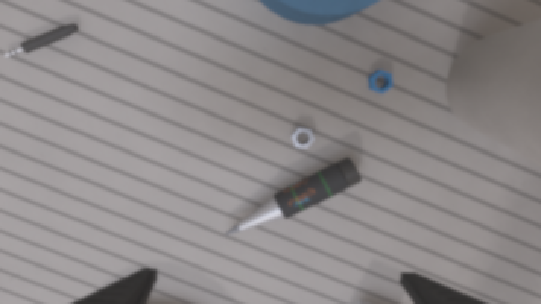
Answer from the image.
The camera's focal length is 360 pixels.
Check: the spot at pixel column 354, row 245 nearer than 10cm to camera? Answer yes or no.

no

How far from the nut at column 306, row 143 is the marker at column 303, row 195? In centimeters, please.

roughly 3.3cm

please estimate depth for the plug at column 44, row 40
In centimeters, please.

roughly 20.8cm

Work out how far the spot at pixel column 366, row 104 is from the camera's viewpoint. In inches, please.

roughly 9.2in

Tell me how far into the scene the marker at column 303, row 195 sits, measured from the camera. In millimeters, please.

roughly 227mm

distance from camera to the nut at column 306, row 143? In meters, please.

roughly 0.231m

